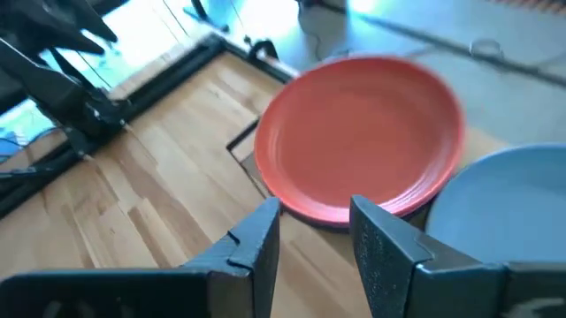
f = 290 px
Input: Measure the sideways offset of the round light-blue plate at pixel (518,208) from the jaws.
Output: right by 17.9 centimeters
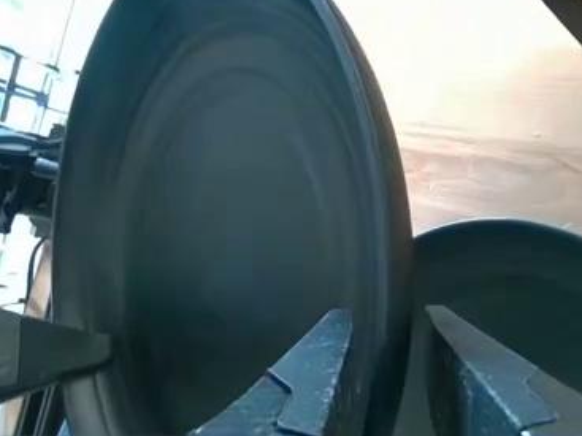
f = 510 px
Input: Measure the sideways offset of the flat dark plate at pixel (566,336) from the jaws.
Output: right by 8.8 centimeters
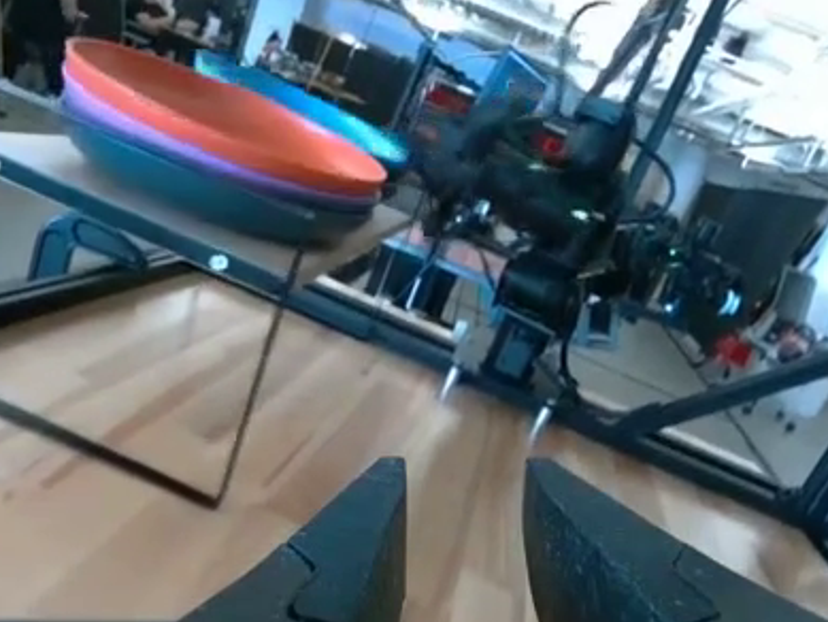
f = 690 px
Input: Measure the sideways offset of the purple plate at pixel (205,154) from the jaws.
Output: left by 11.2 centimeters
